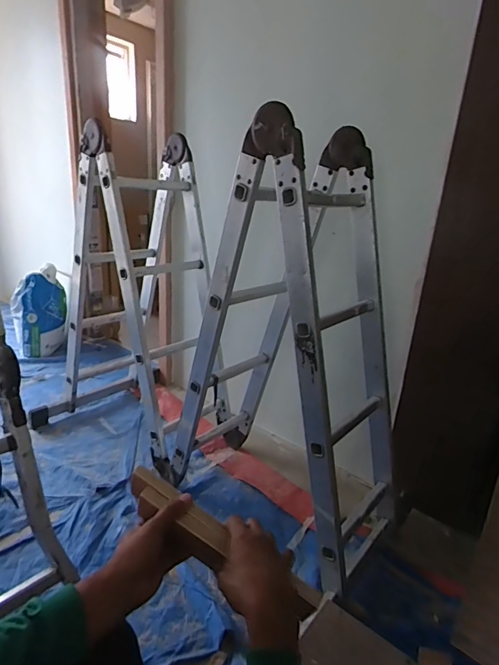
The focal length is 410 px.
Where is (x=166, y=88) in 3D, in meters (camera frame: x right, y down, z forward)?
(-0.351, -1.033, 1.734)

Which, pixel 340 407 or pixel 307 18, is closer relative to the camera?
pixel 340 407

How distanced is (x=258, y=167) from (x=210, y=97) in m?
1.116

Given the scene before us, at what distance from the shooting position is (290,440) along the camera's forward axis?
1.576 m

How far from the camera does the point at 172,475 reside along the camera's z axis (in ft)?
4.461

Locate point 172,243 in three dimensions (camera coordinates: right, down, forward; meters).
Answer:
(-0.338, -0.394, 1.803)

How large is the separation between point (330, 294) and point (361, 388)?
1.084 feet

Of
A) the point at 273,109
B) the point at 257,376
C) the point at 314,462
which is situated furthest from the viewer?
the point at 257,376

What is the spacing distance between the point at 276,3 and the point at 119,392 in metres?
1.722

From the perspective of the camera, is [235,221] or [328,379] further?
[328,379]

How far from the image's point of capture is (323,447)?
2.961 feet

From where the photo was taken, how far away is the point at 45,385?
200.6 centimetres

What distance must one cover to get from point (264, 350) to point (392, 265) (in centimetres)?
49.0

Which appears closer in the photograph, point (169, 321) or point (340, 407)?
point (340, 407)

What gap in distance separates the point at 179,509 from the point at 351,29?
5.342 feet

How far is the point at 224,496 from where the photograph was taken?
4.482 feet

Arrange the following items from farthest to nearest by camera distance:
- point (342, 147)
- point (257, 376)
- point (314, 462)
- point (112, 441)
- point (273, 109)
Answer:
point (112, 441), point (257, 376), point (342, 147), point (314, 462), point (273, 109)

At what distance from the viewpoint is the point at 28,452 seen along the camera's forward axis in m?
0.767

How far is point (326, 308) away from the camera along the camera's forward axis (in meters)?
1.285

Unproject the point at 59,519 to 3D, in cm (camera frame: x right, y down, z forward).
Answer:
(-56.6, 55.9, 122.3)

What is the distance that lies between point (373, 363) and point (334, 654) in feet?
2.150

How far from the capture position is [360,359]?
1.115 metres

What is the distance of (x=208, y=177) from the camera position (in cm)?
187.7
